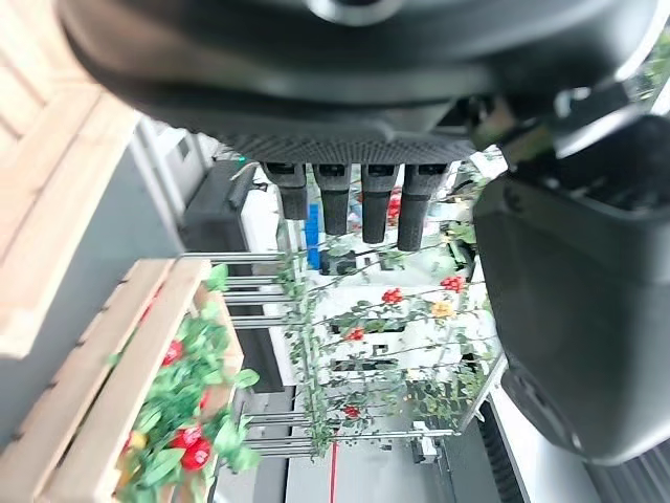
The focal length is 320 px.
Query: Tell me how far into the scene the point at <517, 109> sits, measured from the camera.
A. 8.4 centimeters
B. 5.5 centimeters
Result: B. 5.5 centimeters
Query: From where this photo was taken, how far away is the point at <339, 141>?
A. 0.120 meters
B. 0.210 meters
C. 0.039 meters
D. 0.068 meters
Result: D. 0.068 meters
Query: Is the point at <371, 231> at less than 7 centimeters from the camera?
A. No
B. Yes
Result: A. No
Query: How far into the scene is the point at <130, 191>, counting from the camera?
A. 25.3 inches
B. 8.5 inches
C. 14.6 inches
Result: A. 25.3 inches
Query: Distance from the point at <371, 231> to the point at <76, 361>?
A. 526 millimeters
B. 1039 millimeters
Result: A. 526 millimeters
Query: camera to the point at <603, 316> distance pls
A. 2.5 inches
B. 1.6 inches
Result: A. 2.5 inches
